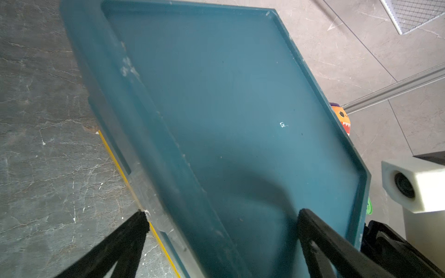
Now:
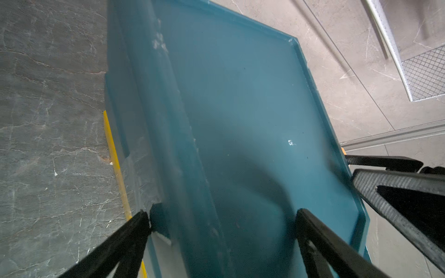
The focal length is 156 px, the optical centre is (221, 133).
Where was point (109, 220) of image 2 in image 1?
[101, 183]
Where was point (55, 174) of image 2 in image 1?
[43, 143]
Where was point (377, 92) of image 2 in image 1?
[371, 39]
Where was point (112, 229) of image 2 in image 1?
[104, 190]
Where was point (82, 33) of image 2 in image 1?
[53, 13]
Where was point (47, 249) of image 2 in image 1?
[44, 207]
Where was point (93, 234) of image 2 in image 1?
[86, 194]
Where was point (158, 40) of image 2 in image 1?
moved
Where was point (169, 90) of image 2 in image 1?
moved
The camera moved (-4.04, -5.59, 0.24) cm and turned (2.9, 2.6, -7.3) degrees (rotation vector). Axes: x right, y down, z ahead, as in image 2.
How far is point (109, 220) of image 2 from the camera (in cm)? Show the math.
Same point in image 1: (101, 183)
Lens distortion: small, but non-square pixels can throw off triangulation
Depth by eye ≈ 21.1 cm
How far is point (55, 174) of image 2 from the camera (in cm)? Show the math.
Same point in image 1: (43, 143)
Lens distortion: small
Corrected for the turn = (43, 143) rotated by (-2.9, -2.6, 7.3) degrees = (25, 127)
Shift in y = 127 − 174 = -47 px
Pixels from centre = 127 − 133 = -6 px
Depth = (focal length × move down − pixels from centre × move ahead) / shift = (156 × (-5.59) − (-6) × 0.24) / (-47) = (-872.04 − (-1.44)) / (-47) = -870.6 / (-47) = 18.5 cm
